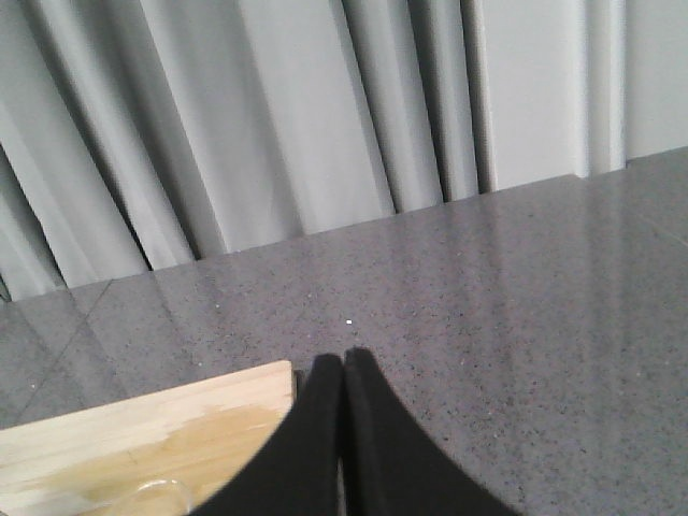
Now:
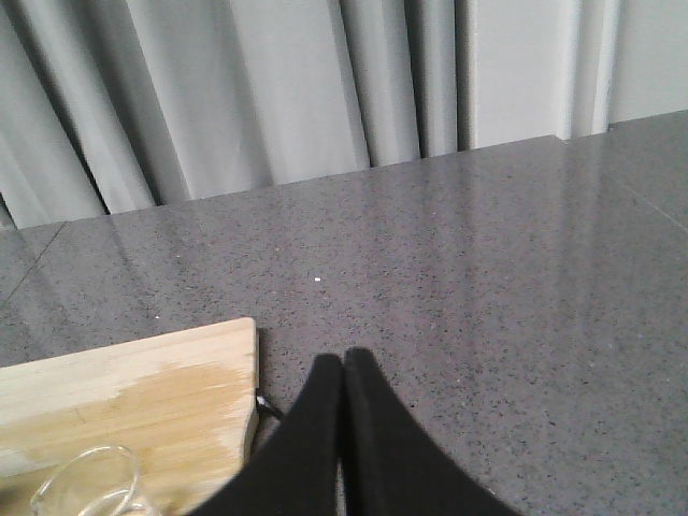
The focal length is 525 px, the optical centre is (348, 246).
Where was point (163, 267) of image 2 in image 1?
[204, 317]
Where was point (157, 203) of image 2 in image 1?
[196, 258]
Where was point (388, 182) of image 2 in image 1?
[413, 226]
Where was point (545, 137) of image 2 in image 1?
[564, 176]
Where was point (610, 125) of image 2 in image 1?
[627, 161]
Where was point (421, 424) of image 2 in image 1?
[455, 456]
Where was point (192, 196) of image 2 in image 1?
[229, 249]
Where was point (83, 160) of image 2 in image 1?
[128, 221]
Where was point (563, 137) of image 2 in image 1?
[582, 175]
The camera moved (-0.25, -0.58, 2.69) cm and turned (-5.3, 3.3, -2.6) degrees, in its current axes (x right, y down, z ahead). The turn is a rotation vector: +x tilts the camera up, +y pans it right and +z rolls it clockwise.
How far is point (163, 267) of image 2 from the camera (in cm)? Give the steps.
Same point in image 1: (204, 317)
Lens distortion: small
Without the rotation = (204, 317) rotated by (5.3, -3.3, 2.6) degrees = (170, 262)
Shift in x = 170 - 163 = 7 px, too small to triangulate
Depth ~ 56.9 cm
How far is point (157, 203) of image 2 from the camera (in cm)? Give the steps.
Same point in image 1: (196, 258)
Lens distortion: small
Without the rotation = (196, 258) rotated by (5.3, -3.3, 2.6) degrees = (163, 201)
Shift in x = 163 - 157 = 6 px, too small to triangulate
Depth ~ 72.2 cm
